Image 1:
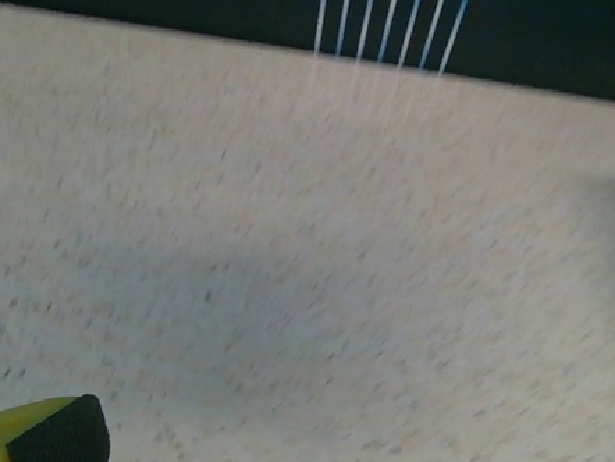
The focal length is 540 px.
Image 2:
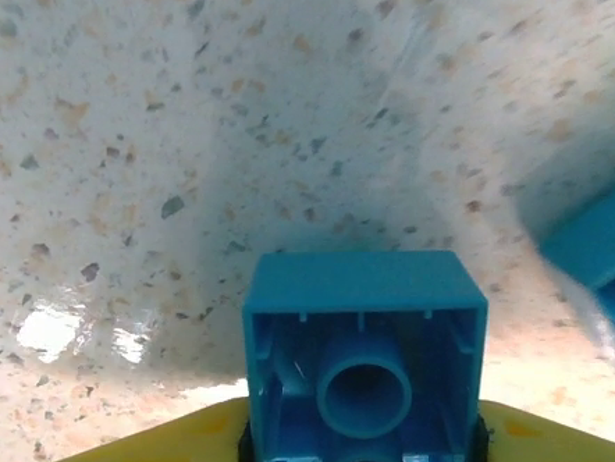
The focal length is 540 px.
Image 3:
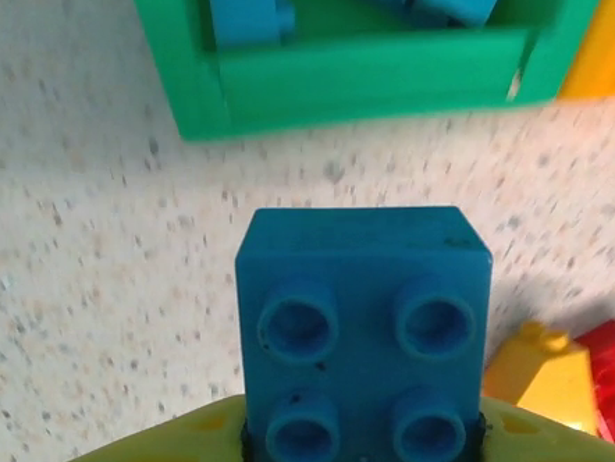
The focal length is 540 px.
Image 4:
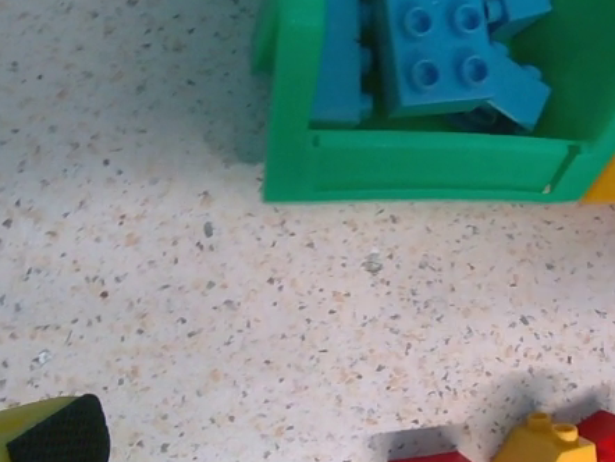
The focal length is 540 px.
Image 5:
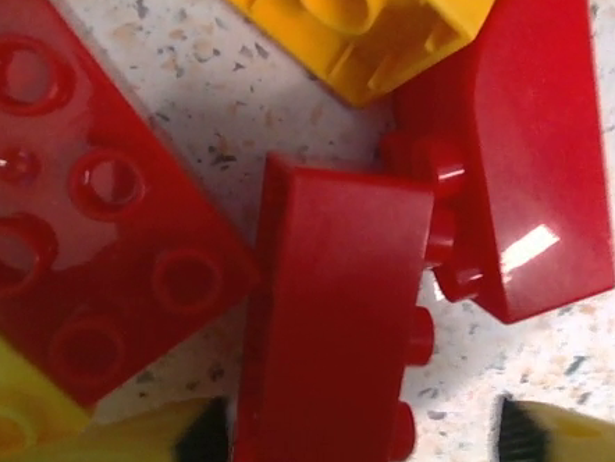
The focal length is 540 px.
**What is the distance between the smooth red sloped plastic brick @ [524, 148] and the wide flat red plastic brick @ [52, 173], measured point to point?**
6.2 centimeters

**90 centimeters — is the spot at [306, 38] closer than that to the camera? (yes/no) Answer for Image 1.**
yes

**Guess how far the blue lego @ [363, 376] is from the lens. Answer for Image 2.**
8.6 centimeters

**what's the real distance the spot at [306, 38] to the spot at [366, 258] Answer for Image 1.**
22.1 centimeters

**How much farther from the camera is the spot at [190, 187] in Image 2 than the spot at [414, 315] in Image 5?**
2.0 centimeters

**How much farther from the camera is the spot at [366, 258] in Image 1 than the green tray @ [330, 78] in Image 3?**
17.7 centimeters

